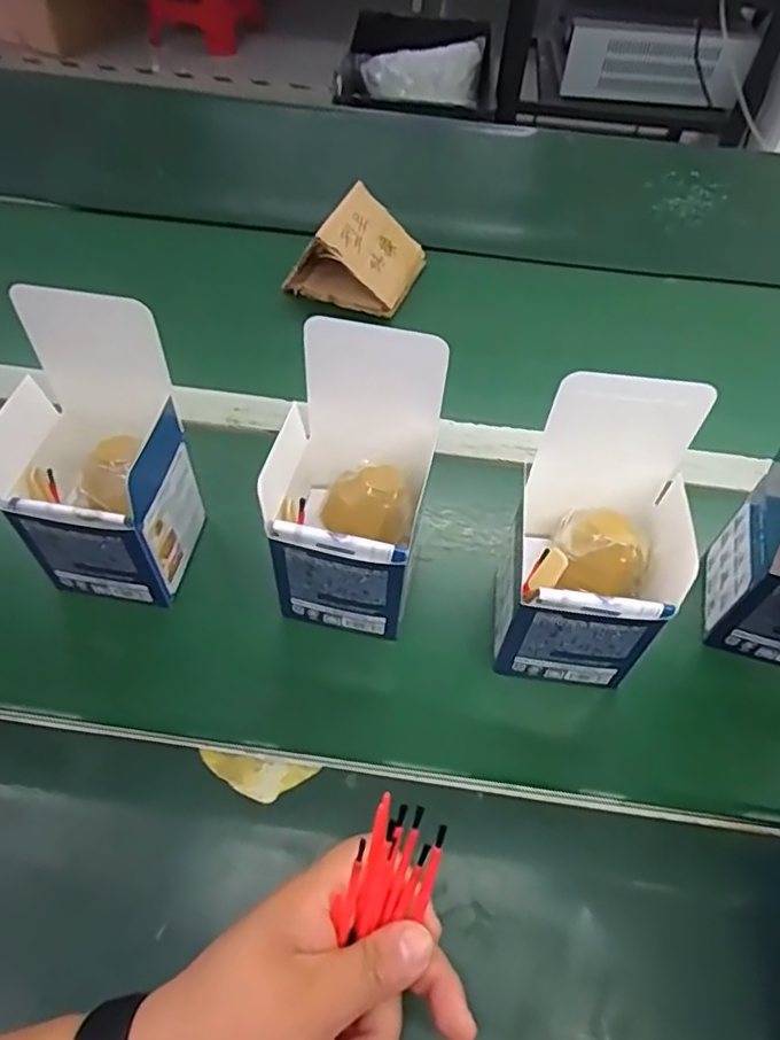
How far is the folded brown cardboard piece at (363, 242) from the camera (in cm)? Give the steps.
Edges: (362, 182), (289, 293)
Real span ≈ 13.0 cm
Apparent span = √((362 − 289)² + (293 − 182)²) = 133 px
Focal length ≈ 660 px
Depth = focal length × real span ÷ apparent span = 660 × 13.0 ÷ 133 = 64.5 cm
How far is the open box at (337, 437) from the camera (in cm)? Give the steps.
Edges: (375, 324), (314, 622)
Real span ≈ 18.2 cm
Apparent span = √((375 − 314)² + (622 − 324)²) = 304 px
Depth = focal length × real span ÷ apparent span = 660 × 18.2 ÷ 304 = 39.5 cm
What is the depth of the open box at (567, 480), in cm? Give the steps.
Edges: (619, 374), (585, 684)
Real span ≈ 18.9 cm
Apparent span = √((619 − 585)² + (684 − 374)²) = 312 px
Depth = focal length × real span ÷ apparent span = 660 × 18.9 ÷ 312 = 40.0 cm
